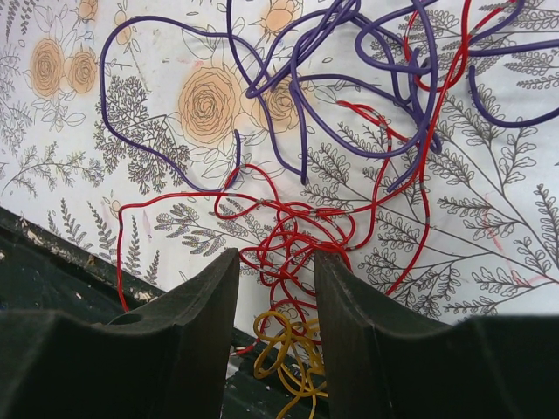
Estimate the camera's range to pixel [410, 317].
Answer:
approximately 7.7 centimetres
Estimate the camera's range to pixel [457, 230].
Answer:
approximately 12.7 centimetres
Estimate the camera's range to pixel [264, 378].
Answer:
approximately 17.8 centimetres
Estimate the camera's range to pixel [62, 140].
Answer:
approximately 23.4 centimetres
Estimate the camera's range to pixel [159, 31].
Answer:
approximately 18.7 centimetres
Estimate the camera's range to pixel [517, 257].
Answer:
approximately 11.9 centimetres
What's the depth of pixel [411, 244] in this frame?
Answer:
approximately 13.5 centimetres
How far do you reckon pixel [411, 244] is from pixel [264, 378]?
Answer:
approximately 10.4 centimetres
